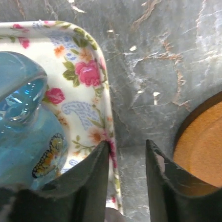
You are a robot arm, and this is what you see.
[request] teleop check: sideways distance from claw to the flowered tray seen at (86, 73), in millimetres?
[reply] left by 25 mm
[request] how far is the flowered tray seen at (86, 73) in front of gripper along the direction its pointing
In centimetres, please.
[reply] 2.5 cm
